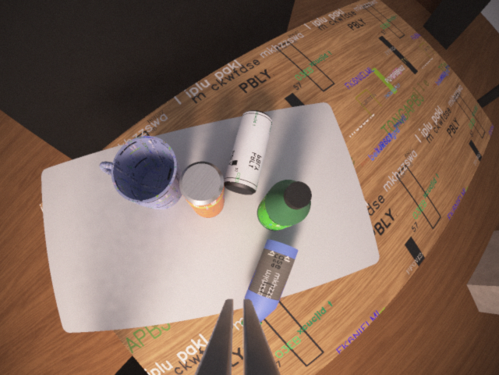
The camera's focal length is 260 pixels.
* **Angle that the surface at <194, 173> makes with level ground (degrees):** 0
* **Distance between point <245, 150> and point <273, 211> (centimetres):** 12.1
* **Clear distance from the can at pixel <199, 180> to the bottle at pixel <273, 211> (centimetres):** 5.5
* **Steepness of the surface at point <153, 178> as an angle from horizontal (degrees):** 0
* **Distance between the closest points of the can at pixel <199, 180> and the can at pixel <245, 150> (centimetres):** 0.8
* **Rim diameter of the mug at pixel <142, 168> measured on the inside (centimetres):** 8.6
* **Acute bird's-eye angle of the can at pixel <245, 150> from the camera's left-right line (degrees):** 76
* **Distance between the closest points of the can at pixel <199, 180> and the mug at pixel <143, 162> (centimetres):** 1.2
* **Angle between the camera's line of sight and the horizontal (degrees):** 76
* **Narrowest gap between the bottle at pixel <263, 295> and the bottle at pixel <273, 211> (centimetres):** 1.8
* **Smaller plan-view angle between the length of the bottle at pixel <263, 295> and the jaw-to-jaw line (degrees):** 70
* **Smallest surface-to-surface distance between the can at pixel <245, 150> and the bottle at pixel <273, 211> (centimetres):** 1.5
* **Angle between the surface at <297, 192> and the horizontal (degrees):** 0
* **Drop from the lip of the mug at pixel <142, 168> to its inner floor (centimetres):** 10.5
